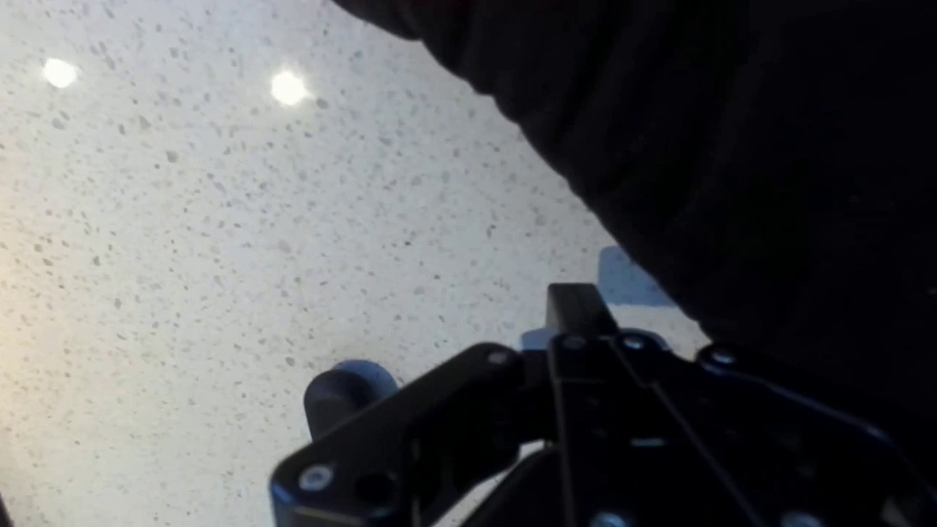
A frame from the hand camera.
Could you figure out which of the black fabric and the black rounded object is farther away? the black rounded object
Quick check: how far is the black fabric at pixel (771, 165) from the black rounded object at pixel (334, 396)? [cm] 16.9 centimetres
